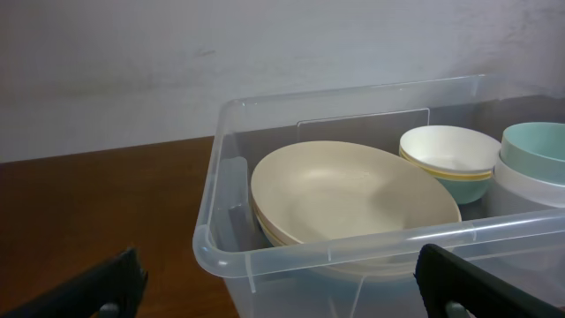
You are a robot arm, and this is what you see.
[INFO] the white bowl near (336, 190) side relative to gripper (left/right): right
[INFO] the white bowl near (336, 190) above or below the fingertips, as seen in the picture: above
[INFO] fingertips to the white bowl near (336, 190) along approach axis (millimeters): 238
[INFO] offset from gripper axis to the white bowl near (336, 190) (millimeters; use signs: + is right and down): (67, 122)
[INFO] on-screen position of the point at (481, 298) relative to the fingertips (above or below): below
